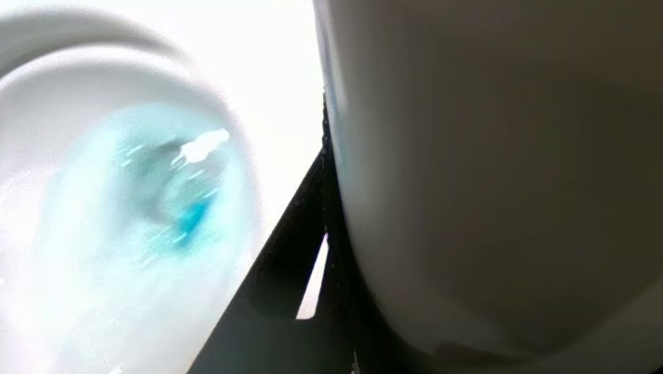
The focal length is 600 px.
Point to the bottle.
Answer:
(572, 120)

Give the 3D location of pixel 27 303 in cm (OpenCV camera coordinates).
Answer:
(-23.6, 9.1, 50.9)

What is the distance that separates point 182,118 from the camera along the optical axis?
519 mm

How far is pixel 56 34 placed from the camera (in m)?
0.447

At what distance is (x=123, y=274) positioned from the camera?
1.725ft

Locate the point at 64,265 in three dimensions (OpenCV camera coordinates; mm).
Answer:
(-211, 62, 515)

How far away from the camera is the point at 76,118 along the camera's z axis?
0.498 metres

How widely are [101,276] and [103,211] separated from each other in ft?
0.175

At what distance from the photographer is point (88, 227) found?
51.9 cm

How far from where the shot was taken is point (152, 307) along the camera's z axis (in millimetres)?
529

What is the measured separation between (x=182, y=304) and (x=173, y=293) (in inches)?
0.47

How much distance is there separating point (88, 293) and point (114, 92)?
164mm

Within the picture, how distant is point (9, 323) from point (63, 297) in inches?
1.60

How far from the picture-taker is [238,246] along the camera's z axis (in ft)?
1.727

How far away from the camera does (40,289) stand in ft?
1.677
